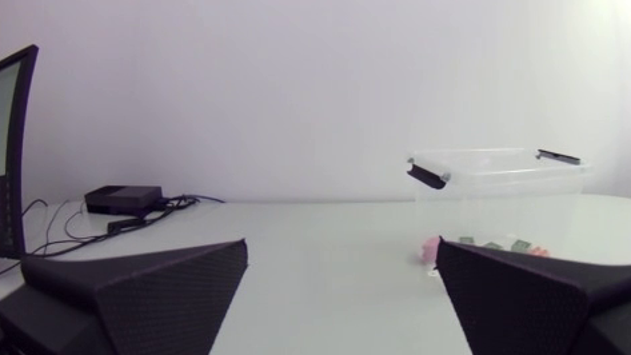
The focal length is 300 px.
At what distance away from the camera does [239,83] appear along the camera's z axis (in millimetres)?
745

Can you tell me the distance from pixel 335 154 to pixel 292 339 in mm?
529

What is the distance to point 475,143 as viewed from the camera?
0.737 m

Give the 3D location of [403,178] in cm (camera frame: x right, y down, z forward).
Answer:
(23.3, 0.2, 77.8)

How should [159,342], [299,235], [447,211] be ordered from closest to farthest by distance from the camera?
[159,342] < [447,211] < [299,235]

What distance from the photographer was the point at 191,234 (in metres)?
0.621

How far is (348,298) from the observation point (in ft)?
1.287

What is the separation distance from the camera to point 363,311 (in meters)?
0.361

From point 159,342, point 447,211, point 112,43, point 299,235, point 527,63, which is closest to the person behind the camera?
point 159,342

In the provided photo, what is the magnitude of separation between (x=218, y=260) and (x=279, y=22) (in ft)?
2.439

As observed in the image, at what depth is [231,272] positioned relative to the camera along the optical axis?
0.300ft

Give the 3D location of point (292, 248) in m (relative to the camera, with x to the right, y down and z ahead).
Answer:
(-0.043, 0.132, 0.551)

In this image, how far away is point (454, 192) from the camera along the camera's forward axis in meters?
0.343

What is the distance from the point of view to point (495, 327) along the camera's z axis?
0.063 metres

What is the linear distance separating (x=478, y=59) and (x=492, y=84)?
0.266 ft

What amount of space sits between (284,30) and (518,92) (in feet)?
2.172

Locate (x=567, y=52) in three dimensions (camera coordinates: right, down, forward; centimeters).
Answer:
(77.0, -38.5, 63.1)

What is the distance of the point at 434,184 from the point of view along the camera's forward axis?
34.3 cm

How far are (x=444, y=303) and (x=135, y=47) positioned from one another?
0.986 meters

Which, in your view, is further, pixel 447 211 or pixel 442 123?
pixel 442 123

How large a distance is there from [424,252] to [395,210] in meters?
0.269

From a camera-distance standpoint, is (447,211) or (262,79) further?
(262,79)
